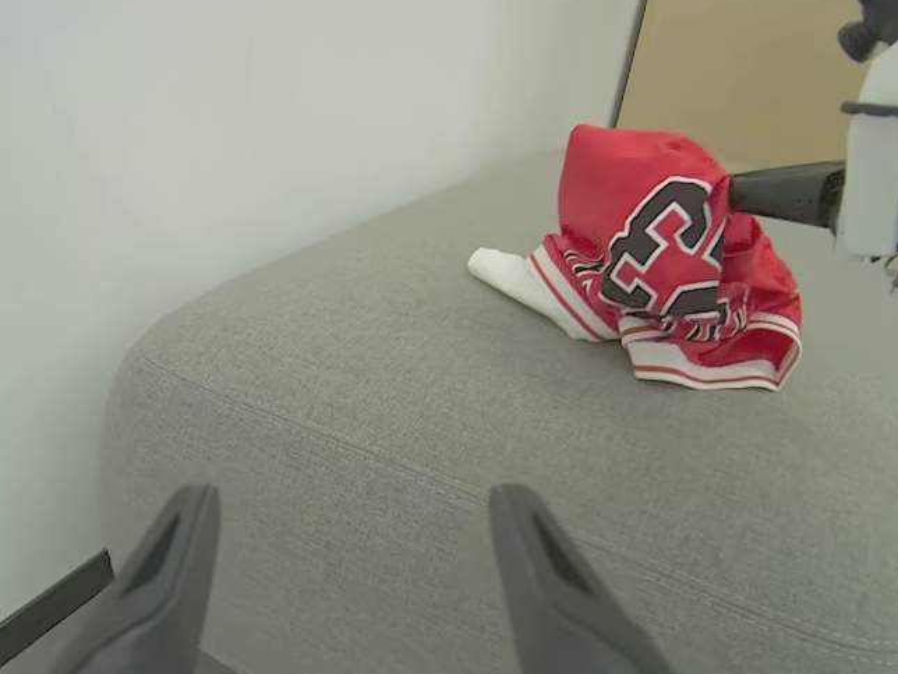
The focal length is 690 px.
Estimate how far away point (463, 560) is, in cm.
35.1
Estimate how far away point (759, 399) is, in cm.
39.2
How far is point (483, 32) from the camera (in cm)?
94.9
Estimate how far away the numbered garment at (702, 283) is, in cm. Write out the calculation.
Physical size ≈ 16.3 cm
Endpoints: (557, 194), (801, 343)
Size in the image = √((801 - 557)² + (343 - 194)²) = 286 px
Depth = focal length × physical size / size in the image = 690 × 16.3 / 286 = 39.3 cm
